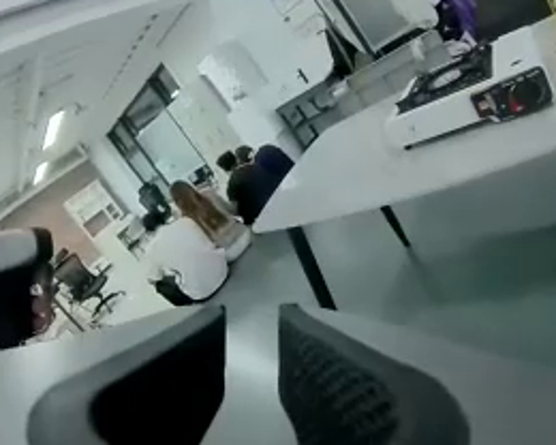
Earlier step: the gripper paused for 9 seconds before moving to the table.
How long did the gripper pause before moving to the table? 9 seconds
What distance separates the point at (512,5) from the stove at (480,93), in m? about 2.82 m
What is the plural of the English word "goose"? The plural of "goose" is "geese".
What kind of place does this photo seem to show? An indoor office or lab
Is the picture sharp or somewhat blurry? Somewhat blurry
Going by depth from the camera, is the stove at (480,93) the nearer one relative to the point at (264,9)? yes
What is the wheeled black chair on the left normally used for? Sitting on
